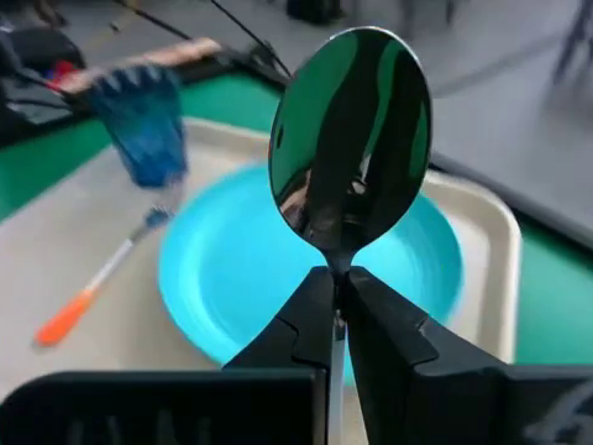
The image puts the spoon at x=350, y=124 at a depth of 0.093 m.
Measured in 3D, the distance from the fork at x=101, y=278 to the spoon at x=350, y=124 is 0.345 m.
The range from the camera to pixel x=483, y=20 is 3.658 m.
Checking the fork at x=101, y=278 against pixel x=351, y=163, the farther from the camera turns out to be the fork at x=101, y=278.
The camera sees pixel x=582, y=277 at a depth of 0.357 m.
The distance between the lens and pixel x=339, y=20 is 3.456 m.
The camera sees pixel x=78, y=184 at a depth of 0.476 m.
The distance between the lens and pixel x=507, y=120 is 2.309 m.
